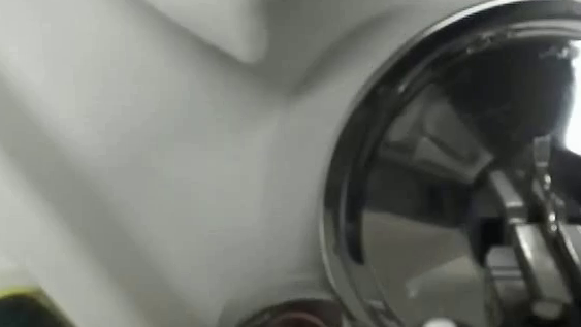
Operator: How much distance separates the camera from the spot at 156,61, in centimeters? A rough figure will do. Don't use digits.
Robot: Nineteen centimetres.
Operator: distance camera the spot at 531,173
Measure in centimeters. A rough figure will do. Don't use digits.
Robot: Seventeen centimetres.
Operator: What distance is the spot at 520,324 from the camera at, in centimeters? A rough figure will do. Don't use digits.
Robot: Twelve centimetres.
